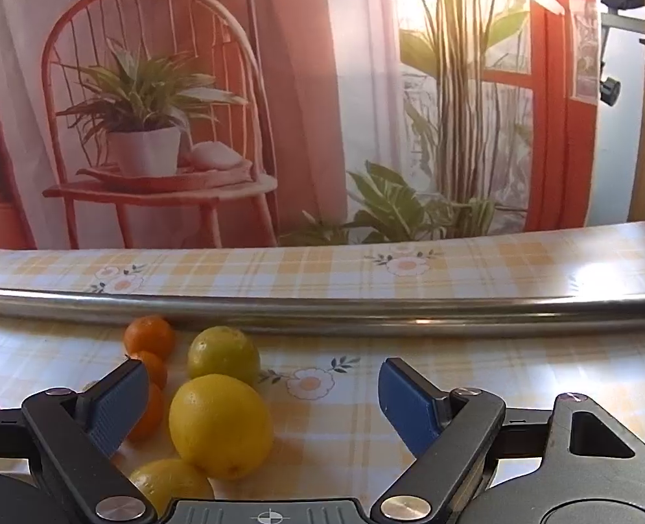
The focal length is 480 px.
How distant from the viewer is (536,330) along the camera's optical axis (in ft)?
1.062

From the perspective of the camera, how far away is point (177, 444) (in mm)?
235

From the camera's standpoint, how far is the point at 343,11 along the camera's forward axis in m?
0.608

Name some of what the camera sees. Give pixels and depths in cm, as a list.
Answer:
- smaller lemon (170,482): 20.4 cm
- big lemon (221,425): 22.9 cm
- pole (351,309): 34.1 cm
- green citrus (223,355): 29.5 cm

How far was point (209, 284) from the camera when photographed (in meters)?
0.436

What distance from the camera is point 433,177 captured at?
0.708m

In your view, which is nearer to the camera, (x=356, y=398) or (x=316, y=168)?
(x=356, y=398)

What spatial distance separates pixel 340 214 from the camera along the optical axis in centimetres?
77.8

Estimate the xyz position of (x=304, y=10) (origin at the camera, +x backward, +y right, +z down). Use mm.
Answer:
(-616, -18, -349)

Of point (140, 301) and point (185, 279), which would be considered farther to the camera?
point (185, 279)

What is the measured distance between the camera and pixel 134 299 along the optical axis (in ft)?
1.209

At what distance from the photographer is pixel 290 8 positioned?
617mm

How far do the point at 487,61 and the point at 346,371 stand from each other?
49.2 cm

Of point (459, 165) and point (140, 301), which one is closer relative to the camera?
point (140, 301)

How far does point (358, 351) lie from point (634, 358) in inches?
8.09

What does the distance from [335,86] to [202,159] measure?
0.247 meters

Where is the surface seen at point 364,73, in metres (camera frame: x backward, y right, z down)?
(-0.652, 0.064, -0.264)

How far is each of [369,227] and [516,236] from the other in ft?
1.065
